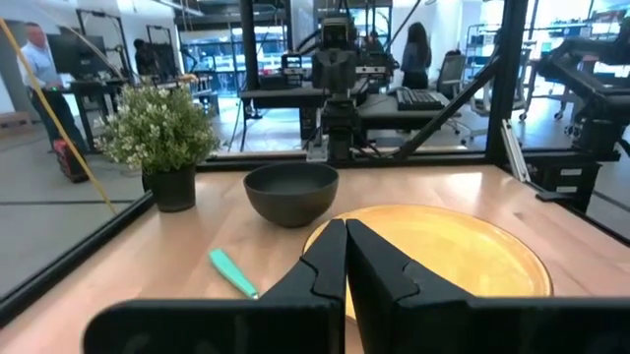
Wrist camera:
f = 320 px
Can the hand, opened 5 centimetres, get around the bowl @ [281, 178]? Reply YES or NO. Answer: NO
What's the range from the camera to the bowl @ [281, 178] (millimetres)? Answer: 575
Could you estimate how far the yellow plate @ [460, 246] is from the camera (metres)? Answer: 0.413
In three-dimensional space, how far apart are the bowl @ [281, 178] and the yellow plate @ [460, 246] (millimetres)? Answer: 312
